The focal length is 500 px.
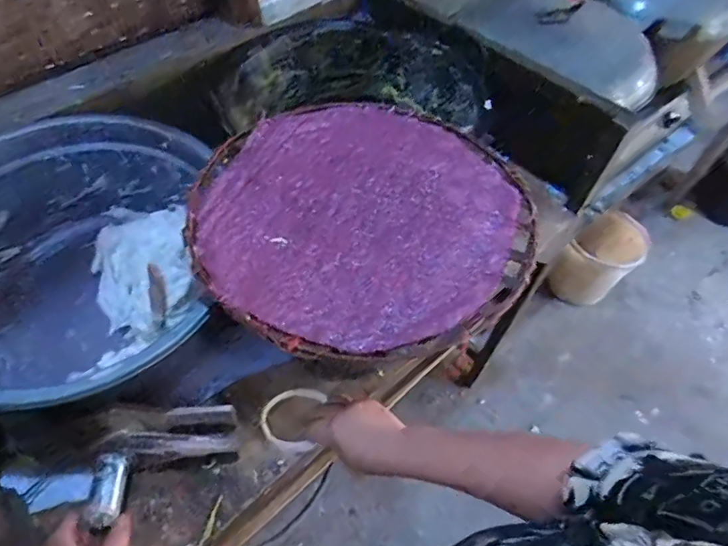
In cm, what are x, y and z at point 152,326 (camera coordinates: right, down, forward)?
(-26.4, 6.7, 60.9)

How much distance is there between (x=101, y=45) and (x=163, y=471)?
75.6 cm

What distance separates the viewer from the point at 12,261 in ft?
2.316

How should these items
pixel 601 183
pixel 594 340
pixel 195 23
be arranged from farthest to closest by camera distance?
pixel 594 340, pixel 601 183, pixel 195 23

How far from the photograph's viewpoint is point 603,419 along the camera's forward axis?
146.0cm

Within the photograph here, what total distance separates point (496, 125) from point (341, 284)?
1.898 feet

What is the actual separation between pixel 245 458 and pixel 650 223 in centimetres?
156.7

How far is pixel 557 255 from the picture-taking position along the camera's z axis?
4.891 feet

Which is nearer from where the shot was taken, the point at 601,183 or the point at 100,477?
the point at 100,477

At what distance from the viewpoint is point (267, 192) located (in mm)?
583

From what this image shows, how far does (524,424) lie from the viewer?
1508 mm

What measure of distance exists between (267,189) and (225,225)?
0.238 ft

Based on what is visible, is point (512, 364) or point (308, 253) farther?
point (512, 364)

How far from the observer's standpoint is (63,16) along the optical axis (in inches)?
31.82

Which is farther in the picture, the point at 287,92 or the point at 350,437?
the point at 287,92

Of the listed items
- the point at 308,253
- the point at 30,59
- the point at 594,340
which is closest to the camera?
the point at 308,253

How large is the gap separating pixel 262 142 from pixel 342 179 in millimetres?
115

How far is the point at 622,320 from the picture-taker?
1.621 m

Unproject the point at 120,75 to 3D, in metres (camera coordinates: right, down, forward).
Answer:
(-0.469, -0.380, 0.939)

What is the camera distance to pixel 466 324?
49.7cm

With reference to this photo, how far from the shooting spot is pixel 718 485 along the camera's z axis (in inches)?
11.60

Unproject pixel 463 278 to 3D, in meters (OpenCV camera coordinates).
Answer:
(0.102, 0.005, 0.527)

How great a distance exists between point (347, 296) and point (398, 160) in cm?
21.0
